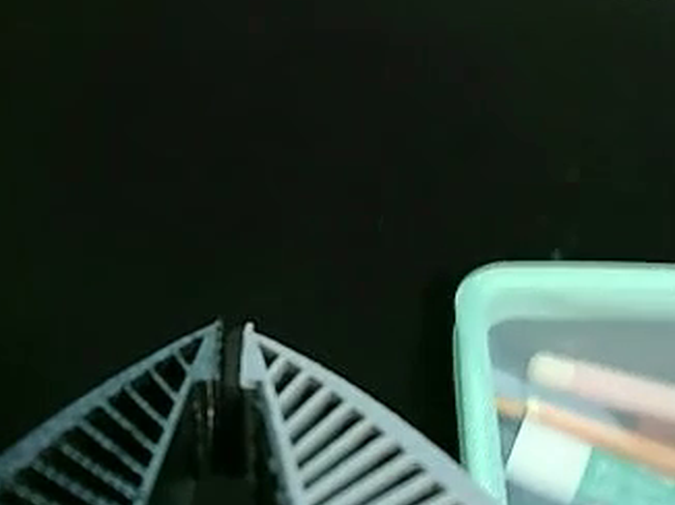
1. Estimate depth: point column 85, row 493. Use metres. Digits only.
0.098
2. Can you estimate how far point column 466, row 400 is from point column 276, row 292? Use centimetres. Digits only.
7.7
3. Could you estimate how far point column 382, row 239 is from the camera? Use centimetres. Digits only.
35.5
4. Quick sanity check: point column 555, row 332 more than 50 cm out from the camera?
nope
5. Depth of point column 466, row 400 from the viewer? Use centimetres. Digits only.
30.8
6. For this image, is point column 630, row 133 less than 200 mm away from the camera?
nope
